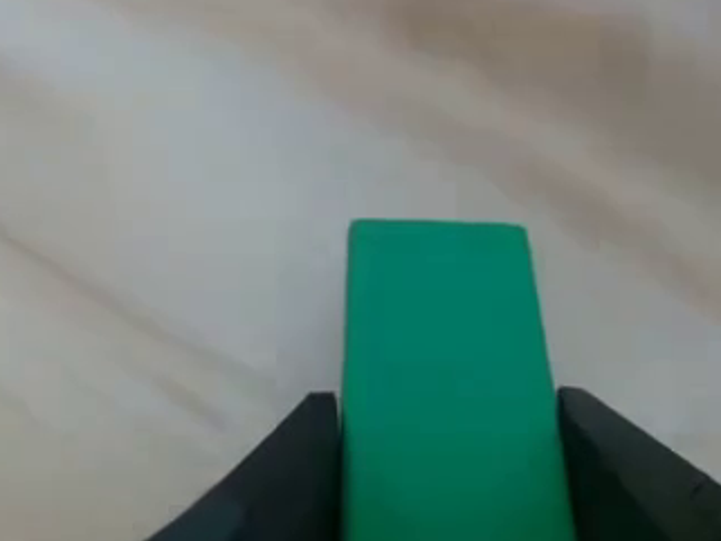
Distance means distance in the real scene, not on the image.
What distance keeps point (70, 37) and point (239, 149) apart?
1.92 inches

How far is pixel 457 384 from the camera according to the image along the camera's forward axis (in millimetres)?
94

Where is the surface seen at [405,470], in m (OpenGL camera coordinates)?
(0.005, -0.024, -0.086)

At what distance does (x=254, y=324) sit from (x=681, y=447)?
3.33 inches

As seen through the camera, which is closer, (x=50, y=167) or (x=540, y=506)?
(x=540, y=506)

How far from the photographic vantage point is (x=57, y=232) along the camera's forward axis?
5.79 inches

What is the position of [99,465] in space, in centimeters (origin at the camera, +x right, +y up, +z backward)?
(-4.8, -3.6, -13.0)

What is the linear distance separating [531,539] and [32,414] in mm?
95

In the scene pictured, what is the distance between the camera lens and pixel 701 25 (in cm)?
17.3

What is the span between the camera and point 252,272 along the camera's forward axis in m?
0.145

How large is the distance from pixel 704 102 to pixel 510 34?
0.151ft

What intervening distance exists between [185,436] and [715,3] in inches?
6.17

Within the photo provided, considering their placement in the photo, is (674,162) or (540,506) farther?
(674,162)

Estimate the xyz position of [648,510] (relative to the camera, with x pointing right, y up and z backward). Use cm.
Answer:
(2.7, -2.3, -6.7)

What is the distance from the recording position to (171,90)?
0.161 meters

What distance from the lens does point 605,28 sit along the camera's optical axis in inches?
6.76

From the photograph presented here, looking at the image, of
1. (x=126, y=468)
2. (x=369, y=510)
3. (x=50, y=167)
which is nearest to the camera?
(x=369, y=510)

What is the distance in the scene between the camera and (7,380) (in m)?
0.135

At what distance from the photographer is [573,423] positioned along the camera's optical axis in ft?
0.297

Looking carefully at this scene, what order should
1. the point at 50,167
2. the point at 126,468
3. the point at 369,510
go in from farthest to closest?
1. the point at 50,167
2. the point at 126,468
3. the point at 369,510

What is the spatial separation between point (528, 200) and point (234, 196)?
0.202 feet

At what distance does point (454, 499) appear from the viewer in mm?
84
